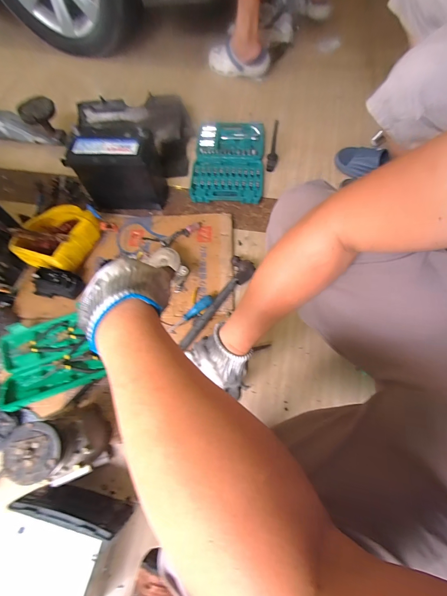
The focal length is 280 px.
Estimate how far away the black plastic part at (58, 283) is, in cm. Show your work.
Edges: (33, 282), (84, 285)
Actual size ≈ 14.6 cm
Size in pixels = √((84 − 33)² + (285 − 282)²) = 51 px
Depth = focal length × actual size / size in pixels = 280 × 14.6 / 51 = 80.2 cm
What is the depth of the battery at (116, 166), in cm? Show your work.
Edges: (65, 164), (162, 164)
Actual size ≈ 30.8 cm
Size in pixels = 162 − 65 = 97 px
Depth = focal length × actual size / size in pixels = 280 × 30.8 / 97 = 88.9 cm
